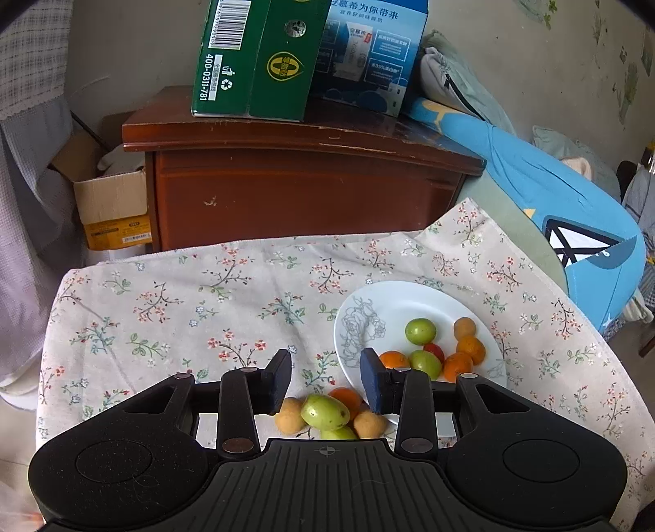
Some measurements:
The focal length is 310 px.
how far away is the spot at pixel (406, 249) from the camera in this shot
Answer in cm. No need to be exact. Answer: approx. 45 cm
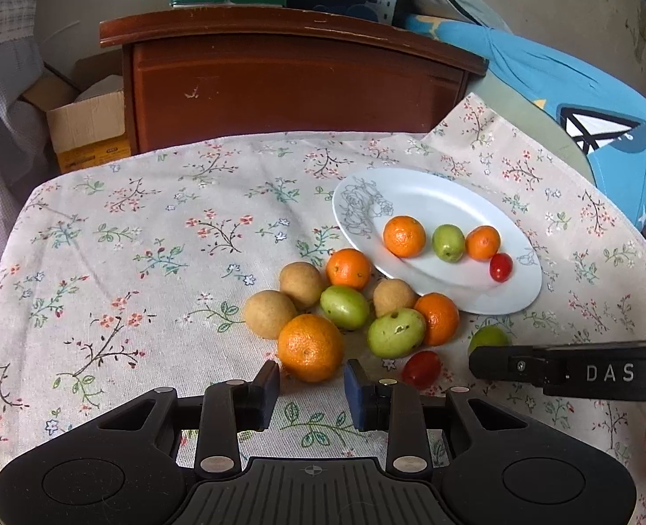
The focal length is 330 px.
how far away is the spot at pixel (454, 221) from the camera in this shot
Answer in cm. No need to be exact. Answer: approx. 31 cm
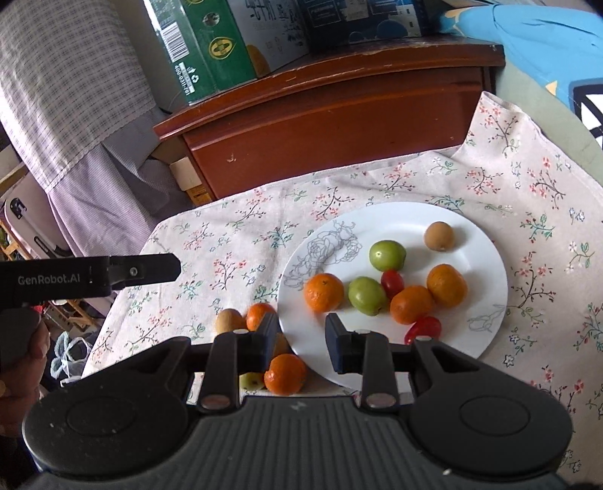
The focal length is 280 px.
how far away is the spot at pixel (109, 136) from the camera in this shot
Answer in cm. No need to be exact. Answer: approx. 47 cm
